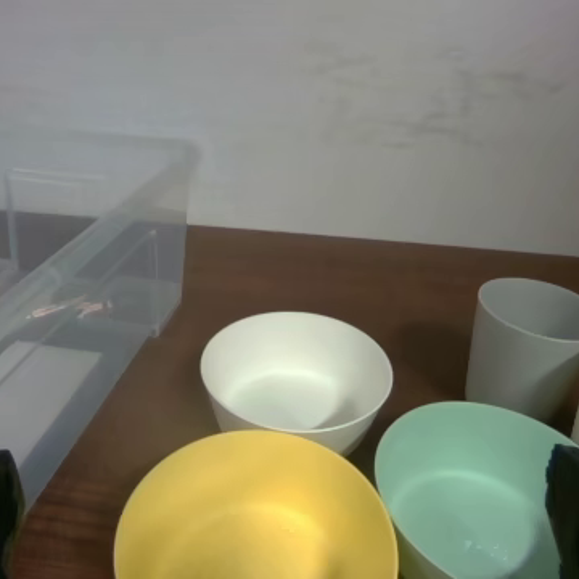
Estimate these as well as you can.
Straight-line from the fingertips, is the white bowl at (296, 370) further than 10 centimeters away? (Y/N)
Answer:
Y
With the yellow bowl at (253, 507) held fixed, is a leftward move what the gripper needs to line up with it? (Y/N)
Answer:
Y
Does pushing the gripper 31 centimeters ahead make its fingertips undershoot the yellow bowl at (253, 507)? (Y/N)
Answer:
N
